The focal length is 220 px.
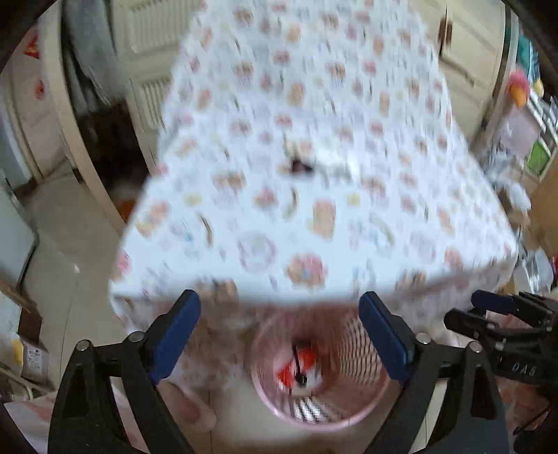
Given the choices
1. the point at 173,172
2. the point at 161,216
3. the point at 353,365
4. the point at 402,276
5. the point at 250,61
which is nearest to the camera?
the point at 402,276

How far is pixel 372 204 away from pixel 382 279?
0.09m

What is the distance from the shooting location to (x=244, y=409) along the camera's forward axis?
0.39 meters

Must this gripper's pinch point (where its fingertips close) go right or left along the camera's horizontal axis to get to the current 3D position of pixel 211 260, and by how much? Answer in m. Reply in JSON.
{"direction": "left", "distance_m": 0.053}

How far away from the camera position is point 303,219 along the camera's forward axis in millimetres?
198

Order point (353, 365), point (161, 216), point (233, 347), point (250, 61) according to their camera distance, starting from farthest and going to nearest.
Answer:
point (233, 347)
point (353, 365)
point (250, 61)
point (161, 216)

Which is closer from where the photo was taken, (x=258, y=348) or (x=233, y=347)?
(x=258, y=348)

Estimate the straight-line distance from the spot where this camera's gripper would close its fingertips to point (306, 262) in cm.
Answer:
4.6

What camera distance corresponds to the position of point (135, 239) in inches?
6.76

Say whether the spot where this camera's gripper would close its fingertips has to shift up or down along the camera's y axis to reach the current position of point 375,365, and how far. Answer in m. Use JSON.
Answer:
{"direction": "down", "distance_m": 0.213}

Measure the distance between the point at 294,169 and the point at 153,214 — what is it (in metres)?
0.17

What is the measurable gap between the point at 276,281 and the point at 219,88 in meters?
0.35

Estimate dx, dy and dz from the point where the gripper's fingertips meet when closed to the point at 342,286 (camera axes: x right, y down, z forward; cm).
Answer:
(5.1, 0.6, 2.7)

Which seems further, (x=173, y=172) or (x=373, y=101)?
(x=373, y=101)

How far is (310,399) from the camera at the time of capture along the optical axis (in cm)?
38.9

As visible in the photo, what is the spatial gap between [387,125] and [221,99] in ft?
1.00

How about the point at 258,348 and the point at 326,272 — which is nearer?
the point at 326,272

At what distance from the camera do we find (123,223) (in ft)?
1.63

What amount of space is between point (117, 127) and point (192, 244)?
1089 mm

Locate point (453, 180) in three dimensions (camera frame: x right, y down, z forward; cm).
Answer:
(31.4, -9.4, 27.7)

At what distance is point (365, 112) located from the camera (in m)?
0.32

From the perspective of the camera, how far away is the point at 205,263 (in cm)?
16.3

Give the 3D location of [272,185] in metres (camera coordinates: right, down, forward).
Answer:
(-0.006, -0.050, 0.225)

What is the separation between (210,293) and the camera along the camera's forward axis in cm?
14.8

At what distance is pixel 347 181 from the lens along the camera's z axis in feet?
0.78

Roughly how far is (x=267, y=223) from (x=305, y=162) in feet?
0.37

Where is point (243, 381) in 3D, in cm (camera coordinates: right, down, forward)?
(-8.6, 37.0, 43.6)
